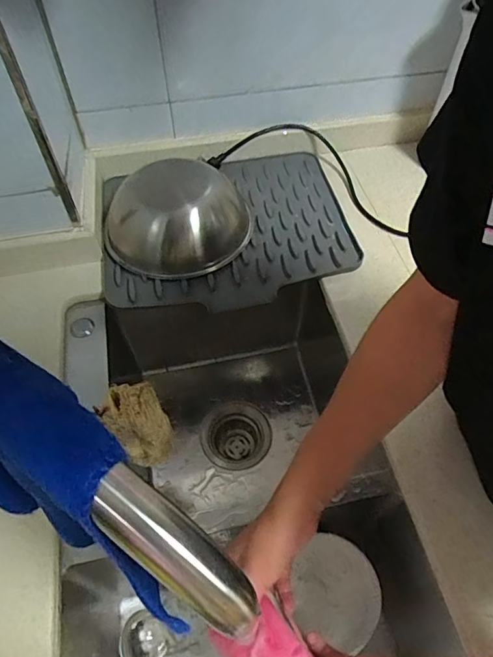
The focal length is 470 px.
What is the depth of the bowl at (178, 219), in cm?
65.7
